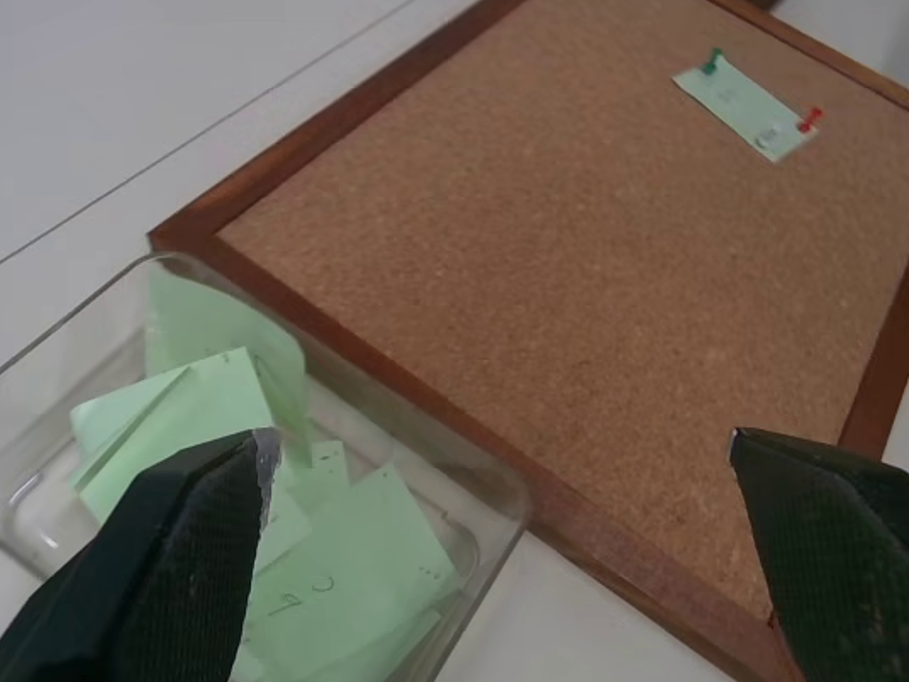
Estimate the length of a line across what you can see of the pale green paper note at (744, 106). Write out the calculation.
True size ≈ 7.3 cm
Edges: (697, 68), (796, 148)
Apparent size = sqrt((796 - 697)^2 + (148 - 68)^2) = 127 px
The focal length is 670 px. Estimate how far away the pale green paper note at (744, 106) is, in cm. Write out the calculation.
Depth = focal length * true size / apparent size = 670 * 7.3 / 127 = 38.5 cm
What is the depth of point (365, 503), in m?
0.216
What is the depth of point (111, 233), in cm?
27.2
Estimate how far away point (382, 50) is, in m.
0.356
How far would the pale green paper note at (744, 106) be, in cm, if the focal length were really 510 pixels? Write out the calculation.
Depth = focal length * true size / apparent size = 510 * 7.3 / 127 = 29.3 cm
